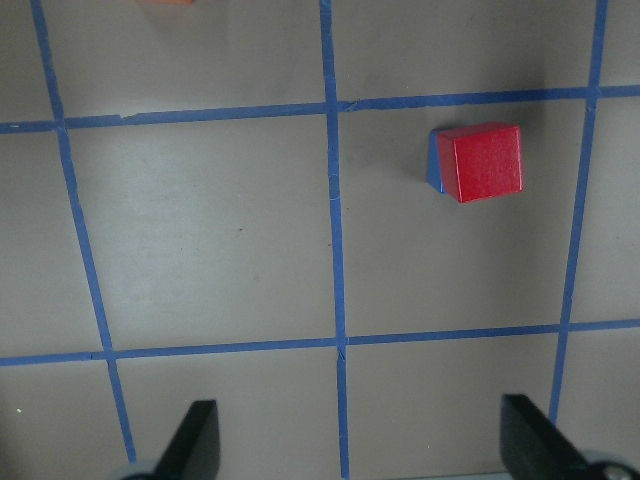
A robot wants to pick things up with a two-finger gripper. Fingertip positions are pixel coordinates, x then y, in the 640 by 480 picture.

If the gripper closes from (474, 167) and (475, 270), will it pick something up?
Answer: No

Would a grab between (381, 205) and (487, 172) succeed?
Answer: No

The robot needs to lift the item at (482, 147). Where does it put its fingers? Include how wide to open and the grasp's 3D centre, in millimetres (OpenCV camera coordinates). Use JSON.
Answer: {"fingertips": [[423, 184], [528, 142]], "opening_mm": 88, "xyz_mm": [123, -61, 372]}

